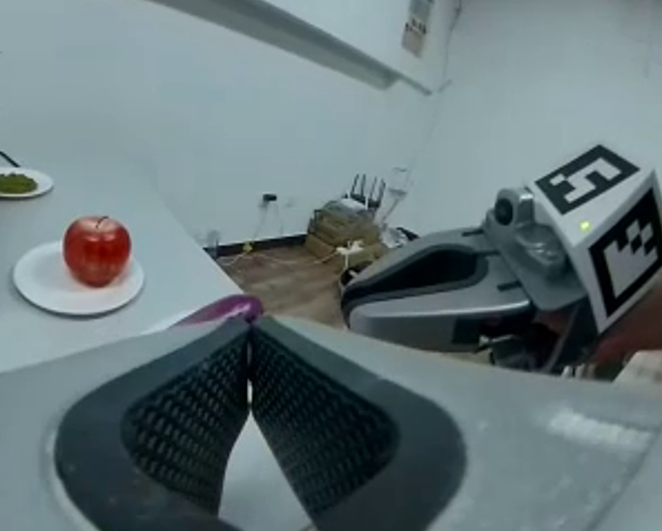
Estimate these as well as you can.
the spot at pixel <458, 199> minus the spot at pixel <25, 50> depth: 2.43 m.
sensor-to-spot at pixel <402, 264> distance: 0.24 m.
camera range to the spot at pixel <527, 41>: 2.42 m.
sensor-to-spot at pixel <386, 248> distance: 3.04 m.
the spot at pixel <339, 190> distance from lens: 2.68 m.
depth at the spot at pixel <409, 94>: 2.85 m.
